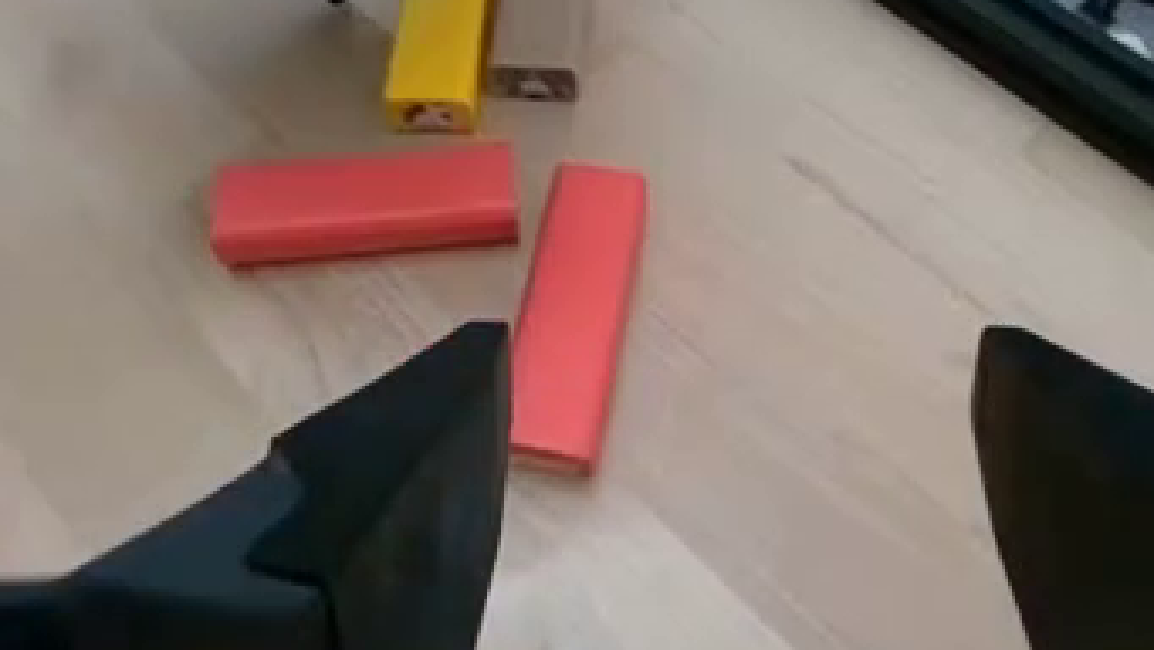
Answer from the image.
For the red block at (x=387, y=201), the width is 24 mm.
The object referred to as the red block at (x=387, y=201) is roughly 74 mm long.
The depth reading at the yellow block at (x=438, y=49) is 300 mm.
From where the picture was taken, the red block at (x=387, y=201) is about 272 mm away.
